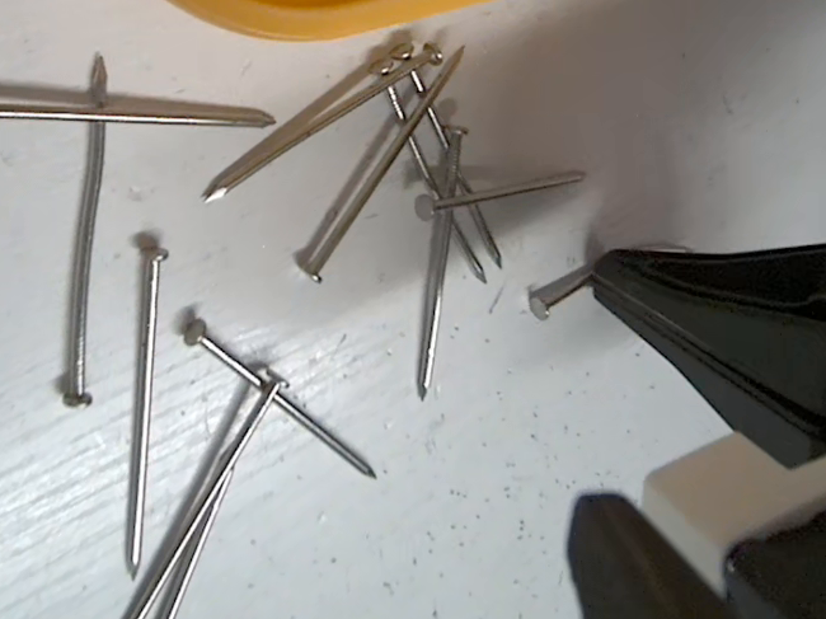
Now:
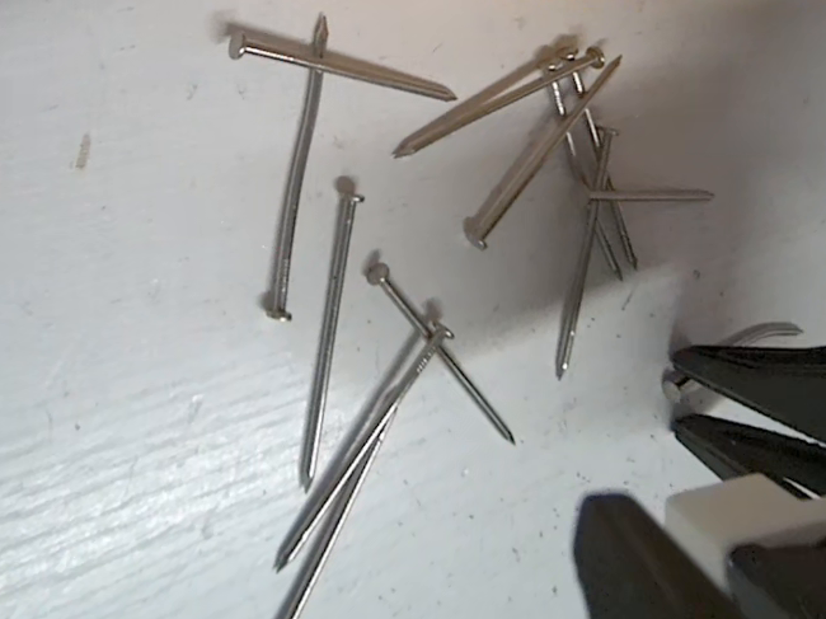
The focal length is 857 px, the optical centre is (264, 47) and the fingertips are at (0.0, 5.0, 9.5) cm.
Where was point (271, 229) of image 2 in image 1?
[59, 305]
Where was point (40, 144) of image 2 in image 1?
out of view
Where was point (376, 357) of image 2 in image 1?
[204, 419]
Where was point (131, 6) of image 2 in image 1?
out of view
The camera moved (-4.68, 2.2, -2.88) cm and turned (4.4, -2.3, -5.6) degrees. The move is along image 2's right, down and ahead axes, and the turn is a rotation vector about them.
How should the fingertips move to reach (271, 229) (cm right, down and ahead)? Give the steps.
In image 1: (59, 305)
Lens distortion: small
Corrected for the turn = (59, 305) rotated by (-4.4, 2.3, 5.6) degrees = (63, 356)
Disparity in x = 63 − 271 = -208 px
Pixels from centre = 63 − 264 = -201 px
Depth = (focal length × move right − pixels from centre × move ahead) / disparity = (857 × (-4.68) − (-201) × (-2.88)) / (-208) = (-4010.76 − 578.88) / (-208) = -4589.64 / (-208) = 22.1 cm
Right of the camera ≈ 0.2 cm
Down from the camera ≈ 4.4 cm
Offset = (right, down, depth) − fingertips = (0.2, 4.4, 22.1) − (0.0, 5.0, 9.5) = (0.2, -0.6, 12.6) cm
Would the fingertips close on that exact spot? no
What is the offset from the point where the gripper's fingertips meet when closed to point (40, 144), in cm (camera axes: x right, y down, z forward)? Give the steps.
In image 1: out of view, so can't triangulate
Depth by eye ≈ 19.8 cm
Right of the camera = (x − centre x) × depth / focal length = (40 − 264) × 19.8 / 857 = -5.2 cm
Down from the camera = (y − centre y) × depth / focal length = (144 − 47) × 19.8 / 857 = 2.2 cm
Offset = (right, down, depth) − fingertips = (-5.2, 2.2, 19.8) − (0.0, 5.0, 9.5) = (-5.2, -2.8, 10.3) cm
Would the fingertips close on that exact spot? no
